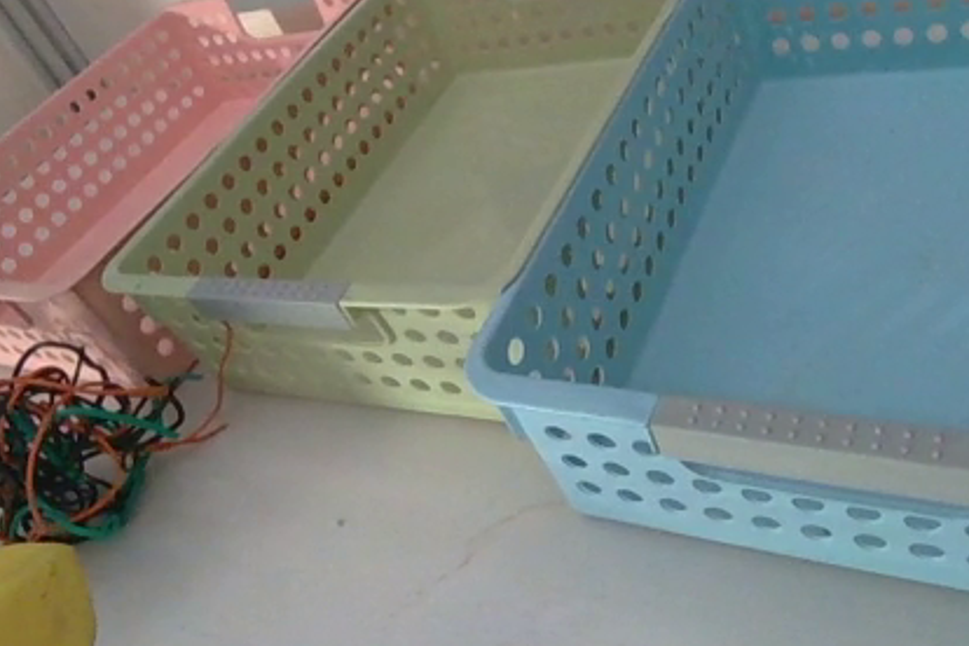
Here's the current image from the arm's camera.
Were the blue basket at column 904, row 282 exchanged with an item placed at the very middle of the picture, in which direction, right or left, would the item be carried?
Right

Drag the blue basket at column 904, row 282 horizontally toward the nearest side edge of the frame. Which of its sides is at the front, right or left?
Right

